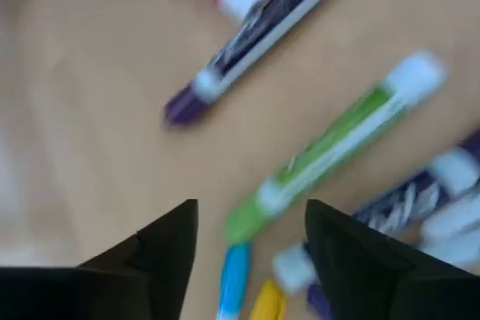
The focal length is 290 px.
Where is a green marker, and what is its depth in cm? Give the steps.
Location: (331, 146)
Edge pixels: (225, 232), (434, 63)
Size in the image = sqrt((434 - 225)^2 + (232 - 63)^2) = 269 px
Actual size: about 13.5 cm
Distance = focal length * actual size / size in the image = 290 * 13.5 / 269 = 14.6 cm
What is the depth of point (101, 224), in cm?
21.9
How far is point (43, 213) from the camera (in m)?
0.247
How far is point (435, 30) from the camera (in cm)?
14.0
